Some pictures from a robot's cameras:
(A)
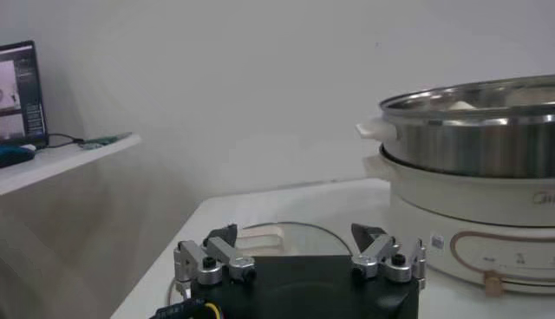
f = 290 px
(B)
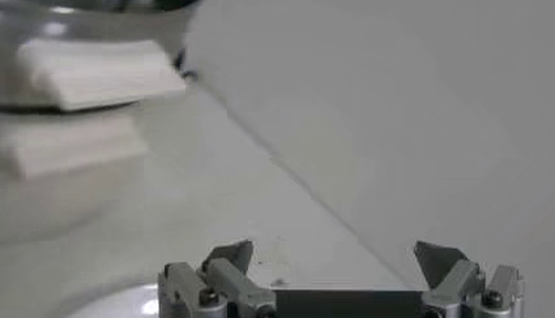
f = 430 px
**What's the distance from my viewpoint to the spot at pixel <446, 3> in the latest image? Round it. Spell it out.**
Forty-three centimetres

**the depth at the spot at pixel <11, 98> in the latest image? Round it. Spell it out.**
Twenty-six centimetres

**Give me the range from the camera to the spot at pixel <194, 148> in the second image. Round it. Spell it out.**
Fifty centimetres

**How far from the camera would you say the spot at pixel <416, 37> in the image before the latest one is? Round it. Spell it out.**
Sixty-five centimetres

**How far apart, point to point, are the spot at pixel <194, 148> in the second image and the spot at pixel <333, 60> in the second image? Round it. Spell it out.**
Twenty-one centimetres

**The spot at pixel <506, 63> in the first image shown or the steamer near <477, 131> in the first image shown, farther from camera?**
The spot at pixel <506, 63> in the first image shown

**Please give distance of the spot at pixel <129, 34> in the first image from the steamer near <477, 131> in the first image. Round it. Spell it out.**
Seventy-six centimetres

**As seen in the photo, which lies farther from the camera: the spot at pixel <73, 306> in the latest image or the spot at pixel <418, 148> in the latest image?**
The spot at pixel <418, 148> in the latest image

